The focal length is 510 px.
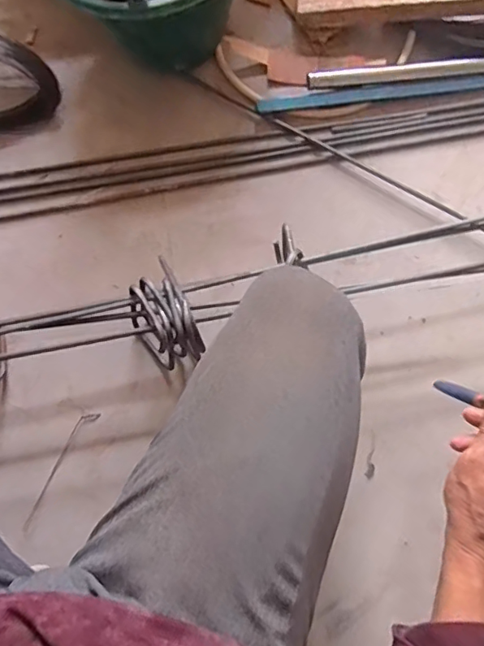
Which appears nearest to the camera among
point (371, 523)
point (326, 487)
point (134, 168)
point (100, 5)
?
point (326, 487)

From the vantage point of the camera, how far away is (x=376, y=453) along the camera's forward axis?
2.186ft

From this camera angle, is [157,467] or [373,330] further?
[373,330]

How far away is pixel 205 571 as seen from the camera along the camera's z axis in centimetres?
37.6

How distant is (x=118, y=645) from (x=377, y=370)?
460 millimetres

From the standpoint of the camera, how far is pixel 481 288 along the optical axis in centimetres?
69.1

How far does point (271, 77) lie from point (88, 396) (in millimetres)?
538

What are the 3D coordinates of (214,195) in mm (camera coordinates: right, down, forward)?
(-39, -185, 727)

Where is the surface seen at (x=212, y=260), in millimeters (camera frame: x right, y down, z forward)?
(-41, -89, 708)

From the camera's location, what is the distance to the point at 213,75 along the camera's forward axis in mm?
752

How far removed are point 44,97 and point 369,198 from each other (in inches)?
19.71

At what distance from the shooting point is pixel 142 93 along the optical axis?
29.26 inches

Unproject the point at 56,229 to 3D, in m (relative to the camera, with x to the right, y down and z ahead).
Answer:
(-0.264, -0.134, 0.719)

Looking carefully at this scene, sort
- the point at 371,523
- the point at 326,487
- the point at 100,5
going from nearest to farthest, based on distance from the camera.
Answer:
the point at 326,487 < the point at 100,5 < the point at 371,523

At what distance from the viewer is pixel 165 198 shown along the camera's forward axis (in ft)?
2.366

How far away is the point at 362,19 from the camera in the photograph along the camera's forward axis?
0.720 meters

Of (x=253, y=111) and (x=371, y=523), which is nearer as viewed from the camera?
(x=371, y=523)

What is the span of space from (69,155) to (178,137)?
0.162 metres

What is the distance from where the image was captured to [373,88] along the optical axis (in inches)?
28.94

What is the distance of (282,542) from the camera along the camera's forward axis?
15.02 inches

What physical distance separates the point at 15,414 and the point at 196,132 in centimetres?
46.5

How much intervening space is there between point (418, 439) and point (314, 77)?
0.522 meters

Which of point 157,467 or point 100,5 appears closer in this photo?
point 157,467
